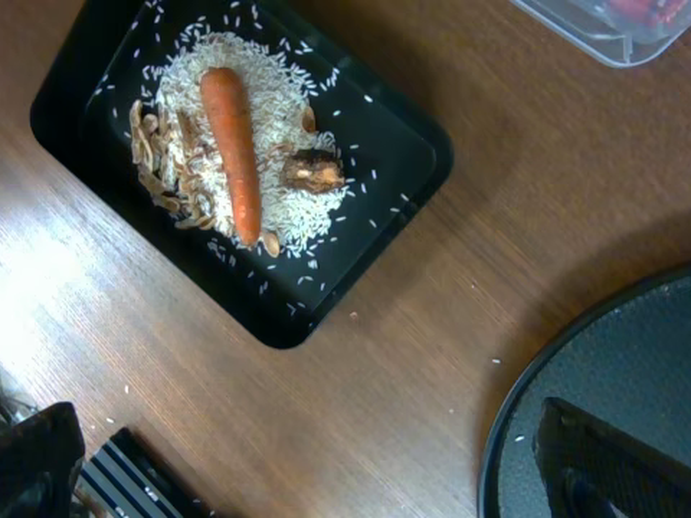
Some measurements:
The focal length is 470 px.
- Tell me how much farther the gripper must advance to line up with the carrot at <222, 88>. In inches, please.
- approx. 10.5 in
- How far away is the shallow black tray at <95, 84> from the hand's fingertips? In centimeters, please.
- approx. 37.0 cm
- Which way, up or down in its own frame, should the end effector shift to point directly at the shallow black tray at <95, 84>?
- up
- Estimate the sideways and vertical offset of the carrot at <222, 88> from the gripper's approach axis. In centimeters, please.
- 6.2 cm left, 3.7 cm up
